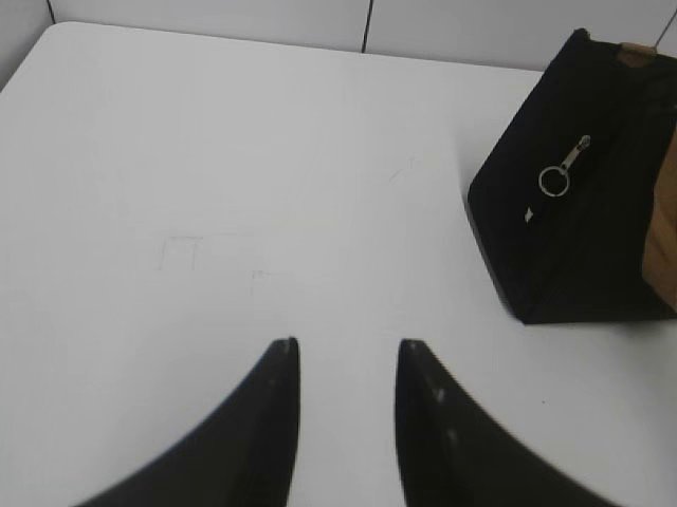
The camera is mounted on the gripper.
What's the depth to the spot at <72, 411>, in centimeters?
I'd say 33.2 centimeters.

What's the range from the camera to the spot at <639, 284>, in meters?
Maybe 0.382 meters.

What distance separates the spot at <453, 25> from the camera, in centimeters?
Estimated at 69.4 centimeters.

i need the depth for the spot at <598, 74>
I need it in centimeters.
It's roughly 35.1 centimeters from the lens.

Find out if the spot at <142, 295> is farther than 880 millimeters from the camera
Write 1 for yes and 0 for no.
0

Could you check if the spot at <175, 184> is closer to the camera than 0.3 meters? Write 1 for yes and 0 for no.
0

